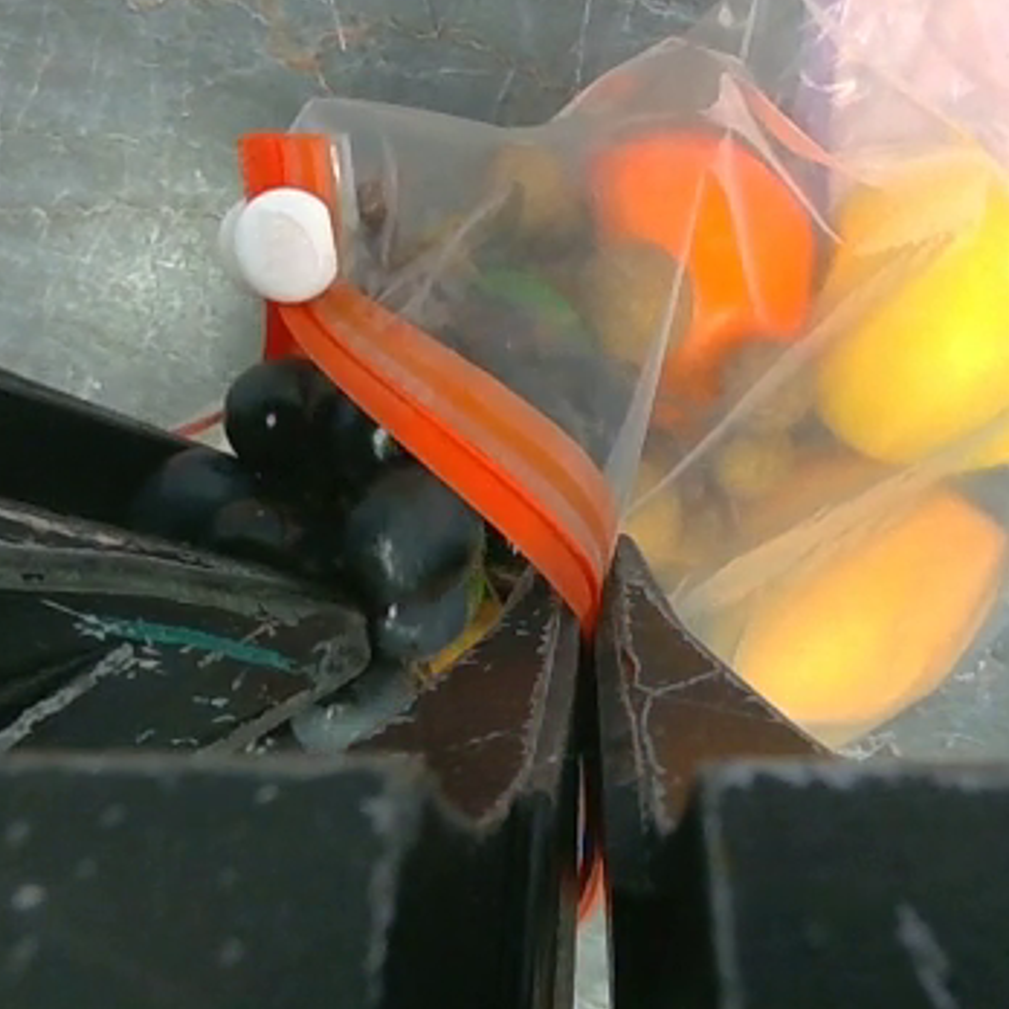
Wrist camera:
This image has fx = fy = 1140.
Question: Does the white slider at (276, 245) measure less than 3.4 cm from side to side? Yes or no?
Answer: Yes

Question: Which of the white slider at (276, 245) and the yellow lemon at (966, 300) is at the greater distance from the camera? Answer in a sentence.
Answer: The farther one is the yellow lemon.

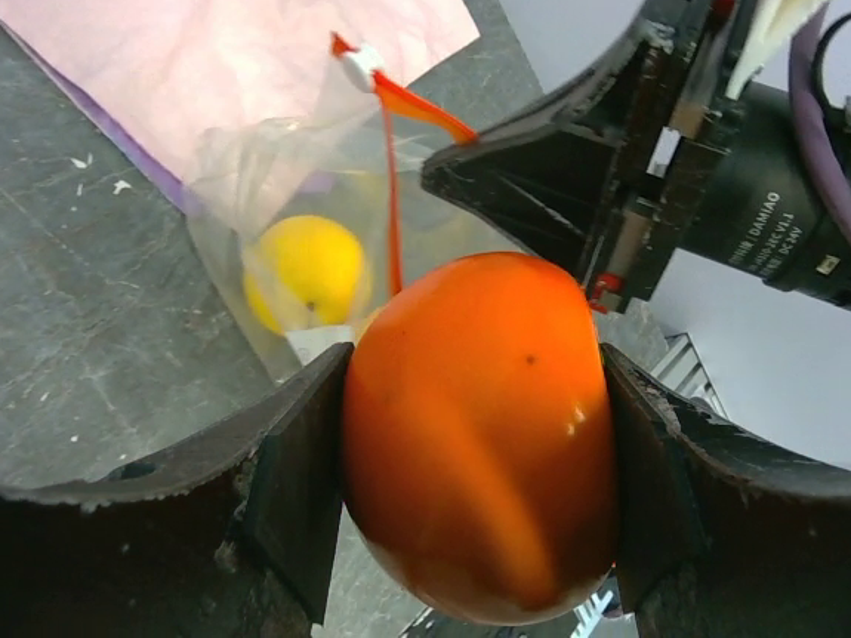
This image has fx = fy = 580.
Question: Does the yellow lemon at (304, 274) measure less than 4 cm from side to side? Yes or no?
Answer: No

